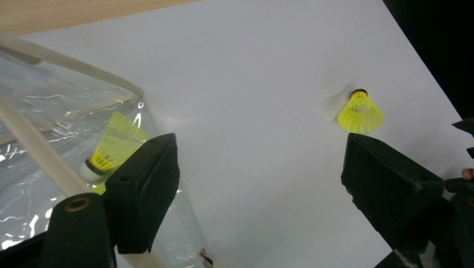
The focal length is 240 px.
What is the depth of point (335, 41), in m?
0.460
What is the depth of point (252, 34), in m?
0.411
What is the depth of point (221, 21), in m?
0.400
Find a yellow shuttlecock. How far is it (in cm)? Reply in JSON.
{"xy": [361, 116], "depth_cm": 41.0}
